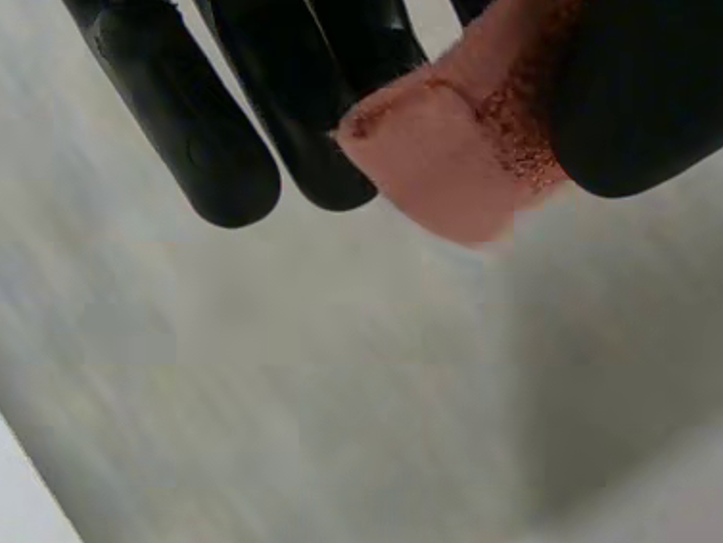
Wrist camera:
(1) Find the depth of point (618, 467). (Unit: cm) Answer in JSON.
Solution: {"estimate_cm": 55.9}
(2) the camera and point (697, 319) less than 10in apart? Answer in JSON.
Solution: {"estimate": false}
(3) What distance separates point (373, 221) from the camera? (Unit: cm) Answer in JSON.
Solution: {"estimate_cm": 54.8}
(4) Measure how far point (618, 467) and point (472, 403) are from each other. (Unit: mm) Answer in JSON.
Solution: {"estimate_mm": 121}
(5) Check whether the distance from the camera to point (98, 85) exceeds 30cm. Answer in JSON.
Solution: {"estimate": true}
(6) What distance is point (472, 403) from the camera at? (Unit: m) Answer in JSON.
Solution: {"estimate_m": 0.556}
